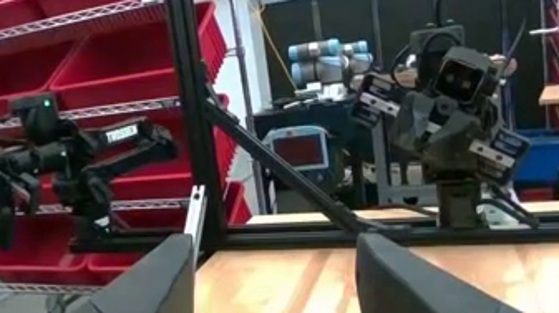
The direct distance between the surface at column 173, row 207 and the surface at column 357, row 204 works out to seven feet.
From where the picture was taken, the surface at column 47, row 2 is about six feet away.
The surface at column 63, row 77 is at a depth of six feet.
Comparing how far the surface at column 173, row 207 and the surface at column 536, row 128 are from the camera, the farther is the surface at column 536, row 128.
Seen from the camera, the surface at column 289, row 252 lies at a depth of three feet.
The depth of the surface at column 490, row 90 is two feet.
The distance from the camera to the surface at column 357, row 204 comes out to ten feet.
